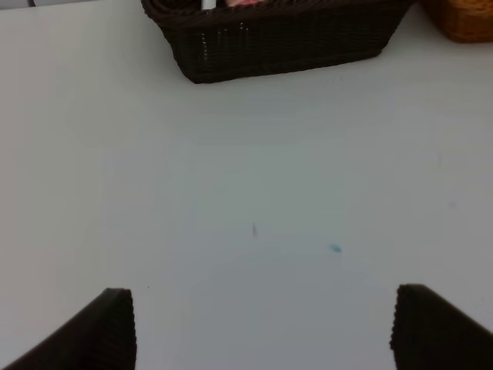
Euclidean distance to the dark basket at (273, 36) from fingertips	16 inches.
